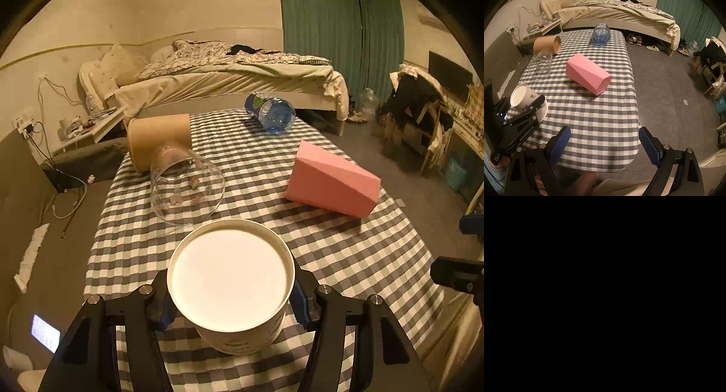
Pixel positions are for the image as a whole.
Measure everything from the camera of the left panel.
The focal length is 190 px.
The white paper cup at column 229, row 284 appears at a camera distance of 0.070 m.
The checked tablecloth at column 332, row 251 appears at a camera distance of 0.157 m.
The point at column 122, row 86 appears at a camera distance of 1.157 m.
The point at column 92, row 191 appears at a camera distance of 0.587 m.
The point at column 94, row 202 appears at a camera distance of 0.545 m.
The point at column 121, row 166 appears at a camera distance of 0.288 m.
